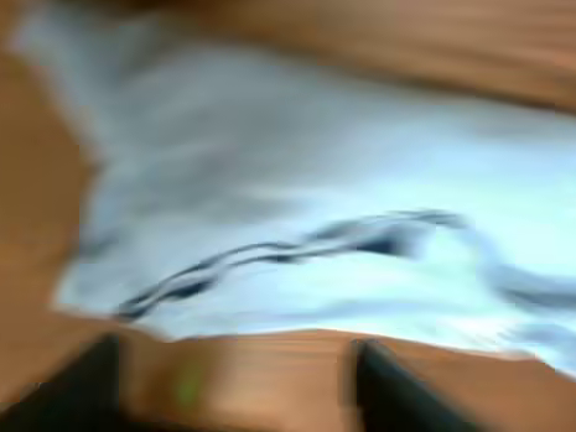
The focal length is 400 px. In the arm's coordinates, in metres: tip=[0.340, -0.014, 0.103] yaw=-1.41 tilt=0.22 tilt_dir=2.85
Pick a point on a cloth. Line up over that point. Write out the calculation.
Cloth: pixel (258, 149)
Spot straight below the gripper: (262, 142)
Error right in the image ≈ -0.002 m
Error up in the image ≈ -0.004 m
Image right, in the arm's axes = (cos(yaw), sin(yaw)) = (cos(-1.41), sin(-1.41)) = (0.160, -0.987)
Image up, in the arm's axes = (-sin(yaw), cos(yaw)) = (0.987, 0.160)
Move = error right × image right + error up × image up = -0.002 × (0.160, -0.987) + (-0.004) × (0.987, 0.160) = (-0.004, 0.001) m
Target = tip + move = (0.340, -0.014) + (-0.004, 0.001) = (0.336, -0.013) m
Length of the move = √((-0.004)² + 0.001²) = 0.004 m
Lined up before the move (within 0.02 m)? 0.004 < 0.02, so yes
